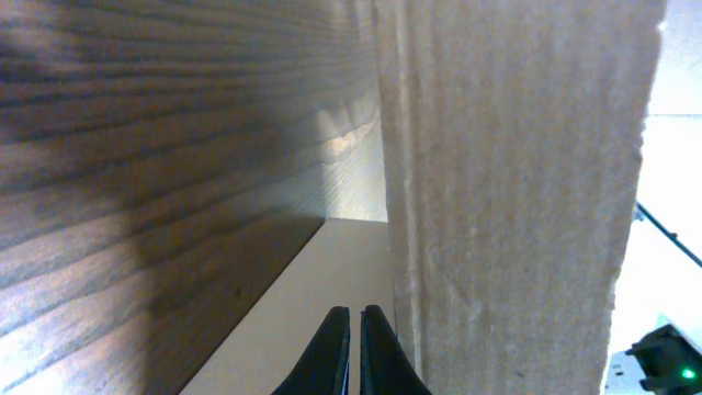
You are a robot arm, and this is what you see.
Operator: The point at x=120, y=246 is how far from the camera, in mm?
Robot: I'd estimate 116 mm.
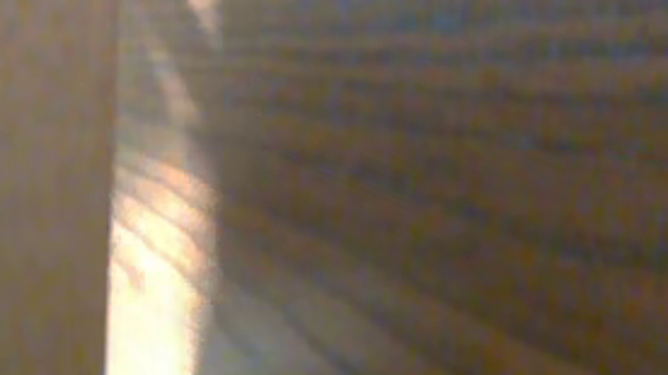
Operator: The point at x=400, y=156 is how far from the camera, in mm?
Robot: I'd estimate 174 mm.
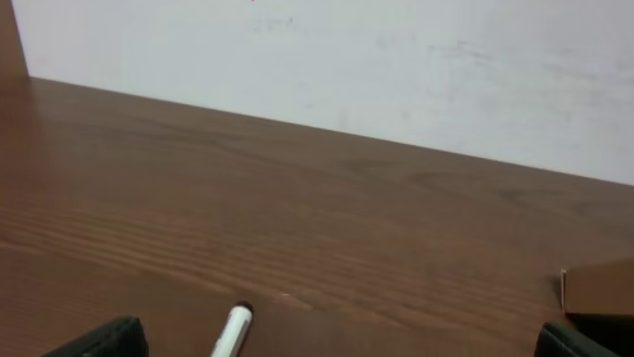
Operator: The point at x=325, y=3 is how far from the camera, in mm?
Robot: I'd estimate 543 mm.
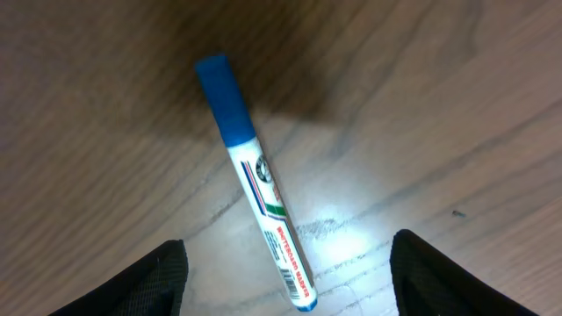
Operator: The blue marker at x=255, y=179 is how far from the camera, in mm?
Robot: I'd estimate 129 mm.
